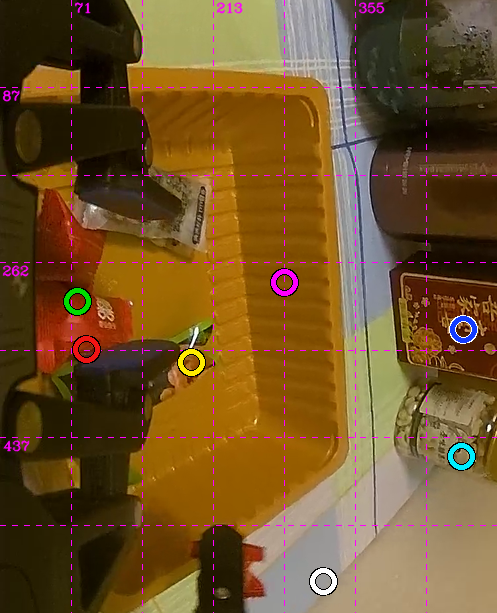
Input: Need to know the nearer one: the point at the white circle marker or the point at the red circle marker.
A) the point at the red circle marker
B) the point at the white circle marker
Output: A
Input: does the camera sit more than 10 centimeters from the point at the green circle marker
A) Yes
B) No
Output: A
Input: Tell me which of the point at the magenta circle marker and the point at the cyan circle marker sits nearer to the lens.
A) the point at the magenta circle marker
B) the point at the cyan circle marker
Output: A
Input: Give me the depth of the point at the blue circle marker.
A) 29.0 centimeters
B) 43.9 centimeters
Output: B
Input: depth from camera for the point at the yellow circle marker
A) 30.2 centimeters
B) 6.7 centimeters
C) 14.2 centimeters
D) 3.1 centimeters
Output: A
